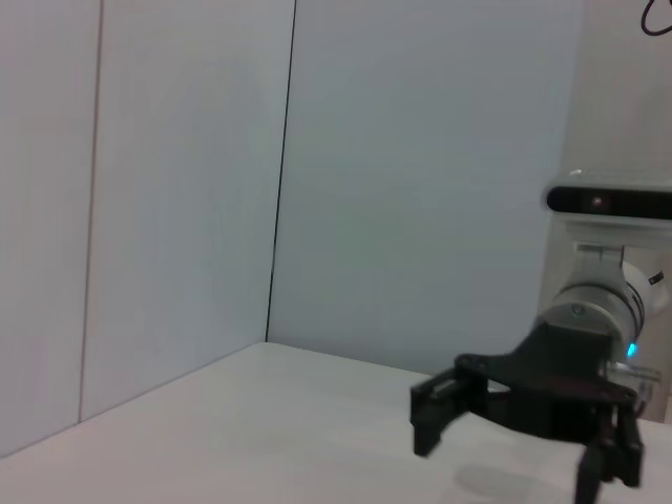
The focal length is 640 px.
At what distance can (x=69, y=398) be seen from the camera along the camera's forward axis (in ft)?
1.941

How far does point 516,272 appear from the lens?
34.70 inches

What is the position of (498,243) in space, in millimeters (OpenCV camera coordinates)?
(233, -16, 882)

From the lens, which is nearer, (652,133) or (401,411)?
(401,411)

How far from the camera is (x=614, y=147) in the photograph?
184.7 centimetres

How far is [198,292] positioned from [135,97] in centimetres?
25.2

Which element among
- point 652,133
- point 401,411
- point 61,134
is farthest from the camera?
point 652,133

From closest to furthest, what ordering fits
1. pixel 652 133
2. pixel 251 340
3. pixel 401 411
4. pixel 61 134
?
pixel 61 134 < pixel 401 411 < pixel 251 340 < pixel 652 133

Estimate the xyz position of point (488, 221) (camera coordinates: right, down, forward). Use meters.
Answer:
(0.220, -0.047, 0.882)

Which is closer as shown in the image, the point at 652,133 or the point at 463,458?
the point at 463,458

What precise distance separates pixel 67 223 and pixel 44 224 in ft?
0.081

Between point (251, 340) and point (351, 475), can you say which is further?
point (251, 340)

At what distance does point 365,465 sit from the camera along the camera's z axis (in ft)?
1.946

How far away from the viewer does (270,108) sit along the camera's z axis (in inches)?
34.76

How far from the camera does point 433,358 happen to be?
35.92 inches

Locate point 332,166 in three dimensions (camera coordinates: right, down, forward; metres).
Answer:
(0.005, -0.129, 0.925)

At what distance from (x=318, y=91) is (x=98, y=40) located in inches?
16.08

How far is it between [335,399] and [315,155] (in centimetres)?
36.2

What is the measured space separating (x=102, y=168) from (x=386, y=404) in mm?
412

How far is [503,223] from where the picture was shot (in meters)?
0.879

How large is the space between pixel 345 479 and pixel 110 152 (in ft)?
1.194

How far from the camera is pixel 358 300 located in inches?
36.68

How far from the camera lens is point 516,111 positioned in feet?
2.839
